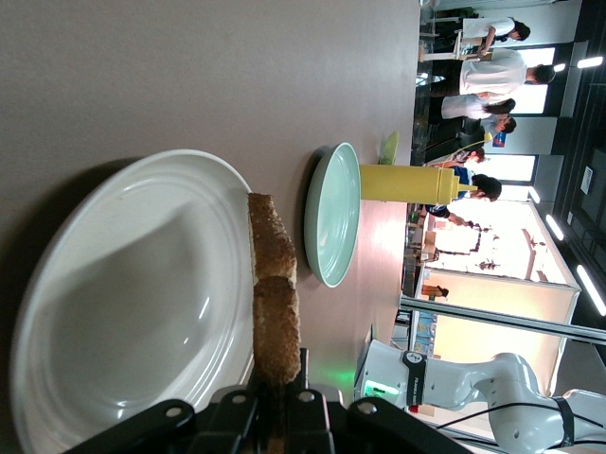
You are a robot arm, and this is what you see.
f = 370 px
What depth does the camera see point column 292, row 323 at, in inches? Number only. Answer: 5.2
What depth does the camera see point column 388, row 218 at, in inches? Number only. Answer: 44.1
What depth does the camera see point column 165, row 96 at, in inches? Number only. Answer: 9.0
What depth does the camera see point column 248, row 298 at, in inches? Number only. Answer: 12.6
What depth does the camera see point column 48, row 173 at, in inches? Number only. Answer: 6.6
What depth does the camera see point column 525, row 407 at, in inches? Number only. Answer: 30.3
